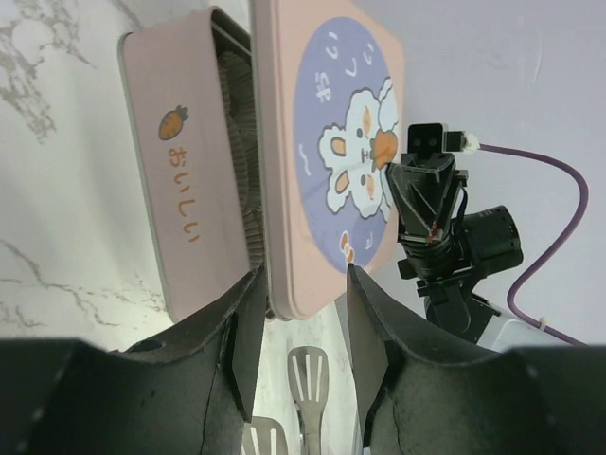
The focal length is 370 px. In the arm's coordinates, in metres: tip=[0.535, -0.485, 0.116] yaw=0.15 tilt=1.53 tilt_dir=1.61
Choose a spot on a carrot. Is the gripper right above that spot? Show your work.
Carrot: at (171, 125)
Spot straight below the gripper: (111, 305)
Error right in the picture ≈ -0.023 m, after correcting for the viewing angle (in raw pixels, the point is right of the landing spot)
Error up in the picture ≈ 0.090 m
Picture right, in the arm's axes = (cos(yaw), sin(yaw)) = (cos(0.15), sin(0.15)) = (0.989, 0.149)
Picture up, in the arm's axes = (-sin(yaw), cos(yaw)) = (-0.149, 0.989)
Move = error right · picture right + error up · picture up = -0.023 · (0.989, 0.149) + 0.090 · (-0.149, 0.989) = (-0.036, 0.086) m
Goal = tip + move = (0.535, -0.485) + (-0.036, 0.086) = (0.499, -0.399) m
Distance to move = √((-0.036)² + 0.086²) = 0.093 m
Lined up (within 0.02 m)? 0.093 ≥ 0.02, so no
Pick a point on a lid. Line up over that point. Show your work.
Lid: at (329, 66)
Spot straight below the gripper: (111, 305)
Error right in the picture ≈ -0.006 m, after correcting for the viewing angle (in raw pixels, the point is right of the landing spot)
Error up in the picture ≈ 0.123 m
Picture right, in the arm's axes = (cos(yaw), sin(yaw)) = (cos(0.15), sin(0.15)) = (0.989, 0.149)
Picture up, in the arm's axes = (-sin(yaw), cos(yaw)) = (-0.149, 0.989)
Move = error right · picture right + error up · picture up = -0.006 · (0.989, 0.149) + 0.123 · (-0.149, 0.989) = (-0.024, 0.121) m
Goal = tip + move = (0.535, -0.485) + (-0.024, 0.121) = (0.511, -0.364) m
Distance to move = √((-0.024)² + 0.121²) = 0.123 m
Lined up already (within 0.02 m)? 0.123 ≥ 0.02, so no
